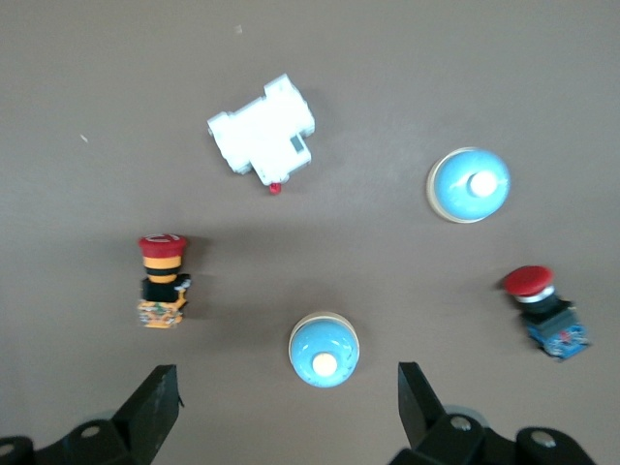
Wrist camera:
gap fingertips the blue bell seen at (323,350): 0.155 meters
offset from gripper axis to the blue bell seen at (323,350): right 0.021 meters; down 0.054 meters
